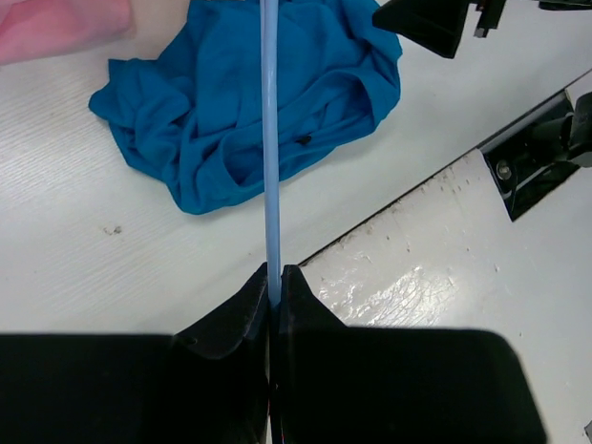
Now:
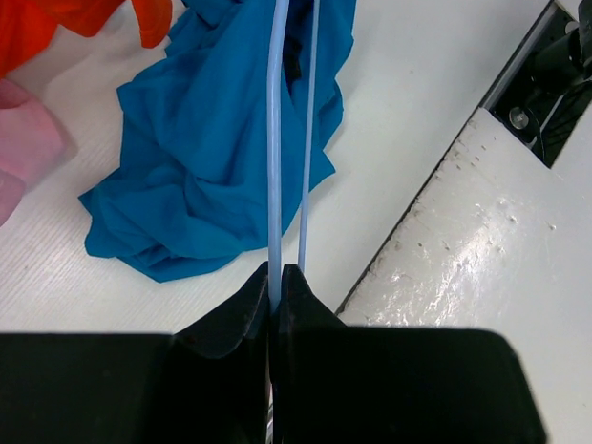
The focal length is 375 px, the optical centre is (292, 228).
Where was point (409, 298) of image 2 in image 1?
[362, 278]
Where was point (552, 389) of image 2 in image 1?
hidden
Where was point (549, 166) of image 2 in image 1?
[512, 220]
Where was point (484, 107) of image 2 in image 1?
[480, 150]
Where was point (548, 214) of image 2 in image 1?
[497, 257]
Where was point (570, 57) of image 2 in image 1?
[560, 137]
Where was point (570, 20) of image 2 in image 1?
[571, 110]
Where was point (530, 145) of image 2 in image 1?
[504, 196]
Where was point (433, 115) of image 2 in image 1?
[438, 138]
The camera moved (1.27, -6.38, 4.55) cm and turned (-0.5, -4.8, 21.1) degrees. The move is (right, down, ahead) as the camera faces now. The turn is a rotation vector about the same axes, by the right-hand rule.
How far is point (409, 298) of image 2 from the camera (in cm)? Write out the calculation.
Same point in image 1: (362, 278)
Lens distortion: small
Without the rotation = (362, 278) rotated by (0.5, 4.8, -21.1) degrees = (407, 241)
Disparity in y = 241 − 298 = -57 px
Pixels from centre = 241 − 228 = 13 px
Depth = (focal length × move down − pixels from centre × move ahead) / disparity = (375 × (-6.38) − 13 × 4.55) / (-57) = (-2392.5 − 59.15) / (-57) = -2451.65 / (-57) = 43.0 cm
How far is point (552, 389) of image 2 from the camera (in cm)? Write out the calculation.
Same point in image 1: hidden, so can't triangulate
Depth by eye ≈ 45.8 cm
